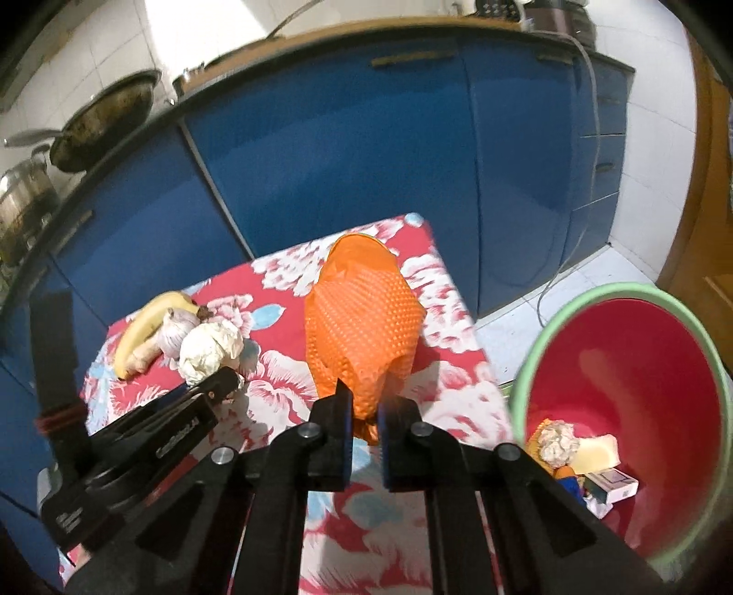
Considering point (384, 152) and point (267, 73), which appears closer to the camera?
point (267, 73)

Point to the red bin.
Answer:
(642, 366)

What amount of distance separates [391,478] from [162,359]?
12.25 inches

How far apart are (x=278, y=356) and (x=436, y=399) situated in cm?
12.9

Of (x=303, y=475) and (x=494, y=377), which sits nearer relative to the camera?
(x=303, y=475)

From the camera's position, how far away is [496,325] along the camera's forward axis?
80.0 cm

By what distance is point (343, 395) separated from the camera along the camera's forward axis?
105 mm

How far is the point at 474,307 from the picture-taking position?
2.494ft

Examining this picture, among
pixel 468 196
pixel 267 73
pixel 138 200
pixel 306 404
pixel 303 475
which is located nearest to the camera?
pixel 303 475

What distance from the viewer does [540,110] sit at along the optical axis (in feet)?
1.373

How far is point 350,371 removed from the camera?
0.386 feet

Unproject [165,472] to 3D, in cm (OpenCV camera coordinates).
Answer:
(-8.7, 7.4, 8.3)

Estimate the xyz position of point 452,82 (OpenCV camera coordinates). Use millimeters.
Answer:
(152, -379, 356)

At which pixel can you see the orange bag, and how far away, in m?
[361, 320], 0.135 m

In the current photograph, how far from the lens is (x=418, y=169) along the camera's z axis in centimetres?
45.2

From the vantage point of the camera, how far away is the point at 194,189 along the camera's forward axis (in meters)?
0.353

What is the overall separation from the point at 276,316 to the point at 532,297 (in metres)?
0.860

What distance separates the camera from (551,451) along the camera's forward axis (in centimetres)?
27.0

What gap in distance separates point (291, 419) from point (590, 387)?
0.341 metres
